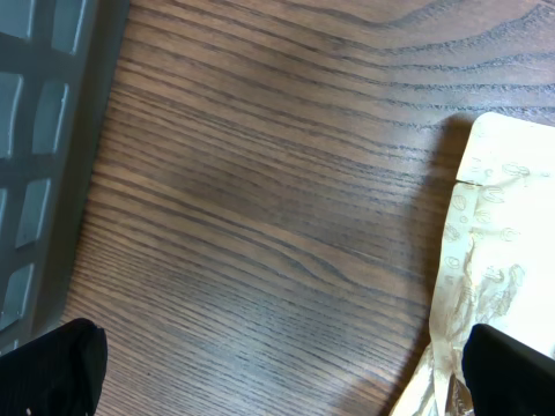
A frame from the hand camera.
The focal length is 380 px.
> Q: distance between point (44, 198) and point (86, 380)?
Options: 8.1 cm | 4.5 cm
8.1 cm
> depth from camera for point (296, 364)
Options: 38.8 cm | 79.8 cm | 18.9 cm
18.9 cm
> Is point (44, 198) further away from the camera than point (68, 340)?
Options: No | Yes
Yes
